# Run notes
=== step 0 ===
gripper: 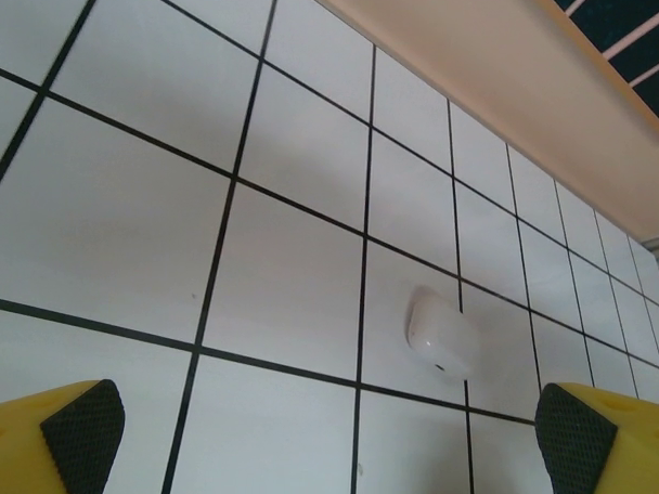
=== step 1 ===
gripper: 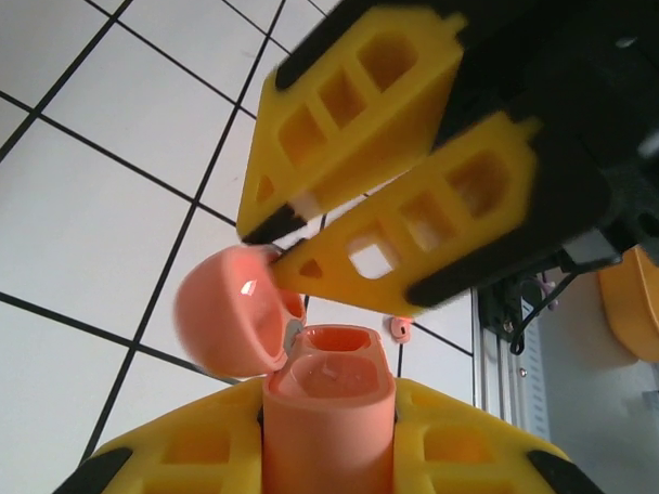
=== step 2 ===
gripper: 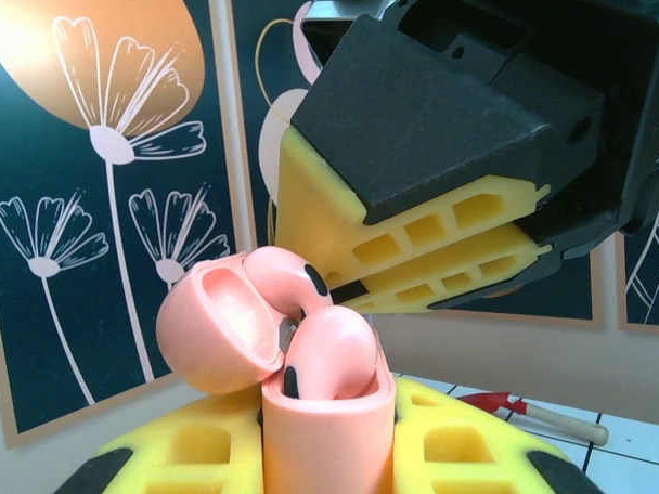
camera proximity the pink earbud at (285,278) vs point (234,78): The pink earbud at (285,278)
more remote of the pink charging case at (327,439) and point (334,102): Point (334,102)
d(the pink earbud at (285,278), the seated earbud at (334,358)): 0.018 m
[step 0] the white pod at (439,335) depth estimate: 0.280 m
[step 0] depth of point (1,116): 0.184 m
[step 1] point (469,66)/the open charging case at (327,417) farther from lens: Point (469,66)
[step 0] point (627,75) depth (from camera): 0.443 m
